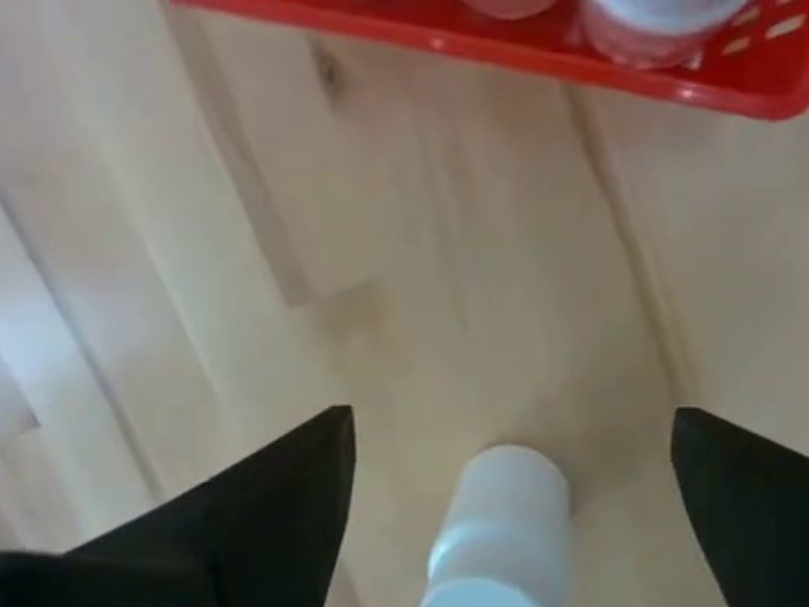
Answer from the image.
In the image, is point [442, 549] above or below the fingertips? In the image, point [442, 549] is below the fingertips.
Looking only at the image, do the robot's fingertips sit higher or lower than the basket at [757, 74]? The robot's fingertips are lower in the image.
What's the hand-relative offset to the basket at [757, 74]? I'd say 5.3 cm to the right, 6.5 cm up and 4.1 cm forward.
